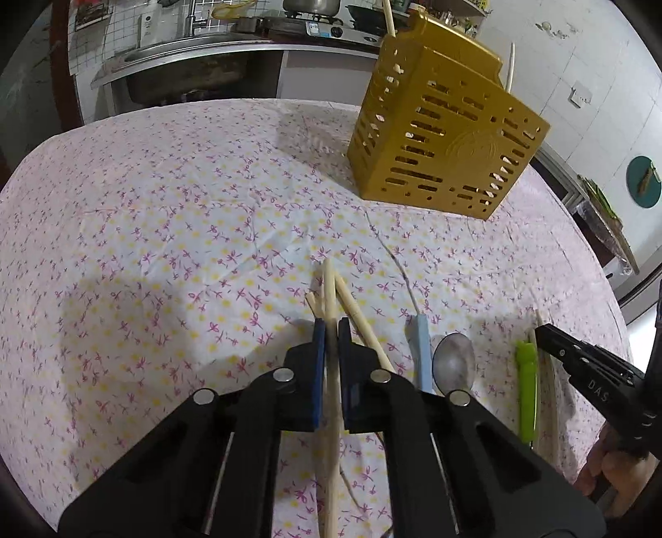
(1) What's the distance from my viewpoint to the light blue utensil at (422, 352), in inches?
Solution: roughly 5.1 in
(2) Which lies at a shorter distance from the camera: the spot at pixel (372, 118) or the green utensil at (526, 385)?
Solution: the green utensil at (526, 385)
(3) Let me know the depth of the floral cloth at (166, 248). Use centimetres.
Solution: roughly 13.2 cm
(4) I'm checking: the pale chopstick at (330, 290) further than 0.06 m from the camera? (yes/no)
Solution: yes
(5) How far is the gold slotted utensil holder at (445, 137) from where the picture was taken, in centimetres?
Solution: roughly 15.4 cm
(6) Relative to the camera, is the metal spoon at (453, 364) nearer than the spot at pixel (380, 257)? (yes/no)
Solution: yes
